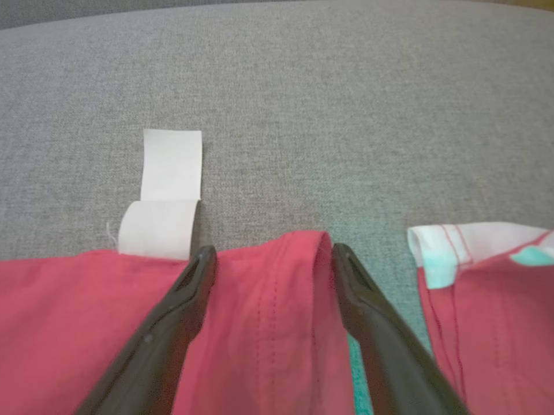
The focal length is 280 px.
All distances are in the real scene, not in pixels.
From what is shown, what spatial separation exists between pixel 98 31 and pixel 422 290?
8.94 inches

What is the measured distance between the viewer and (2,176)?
12.4 cm

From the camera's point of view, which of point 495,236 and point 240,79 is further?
point 240,79

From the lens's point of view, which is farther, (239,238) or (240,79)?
(240,79)

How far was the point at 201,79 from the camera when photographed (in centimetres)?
15.3

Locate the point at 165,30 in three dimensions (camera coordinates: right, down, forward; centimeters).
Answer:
(-6.7, -10.6, 17.5)

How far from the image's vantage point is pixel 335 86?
151mm

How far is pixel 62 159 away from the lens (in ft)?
0.42

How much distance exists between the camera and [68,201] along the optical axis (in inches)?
4.69

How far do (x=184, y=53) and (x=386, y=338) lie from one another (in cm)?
17.1

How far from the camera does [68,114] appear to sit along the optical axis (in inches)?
5.55

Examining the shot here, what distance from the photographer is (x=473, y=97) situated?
15.0cm

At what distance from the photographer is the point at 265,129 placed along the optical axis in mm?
137

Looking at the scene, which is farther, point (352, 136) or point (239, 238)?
point (352, 136)

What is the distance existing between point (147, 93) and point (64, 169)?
0.181ft

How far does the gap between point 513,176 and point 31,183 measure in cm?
21.7

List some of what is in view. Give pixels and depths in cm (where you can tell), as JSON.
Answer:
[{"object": "white tag", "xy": [164, 195], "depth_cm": 12.1}, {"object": "red hem", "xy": [14, 323]}]

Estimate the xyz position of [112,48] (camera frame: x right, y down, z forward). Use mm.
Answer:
(-96, -93, 167)
